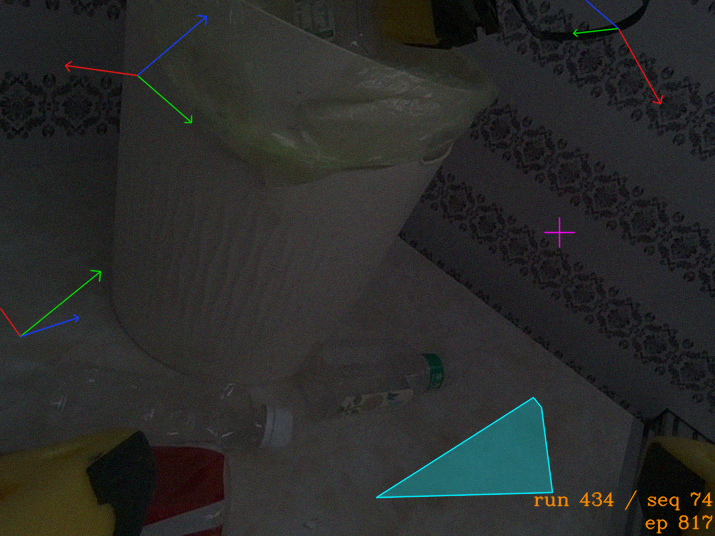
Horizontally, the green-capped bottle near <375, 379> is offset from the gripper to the left.
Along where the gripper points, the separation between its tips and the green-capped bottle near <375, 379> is 28.5 cm.
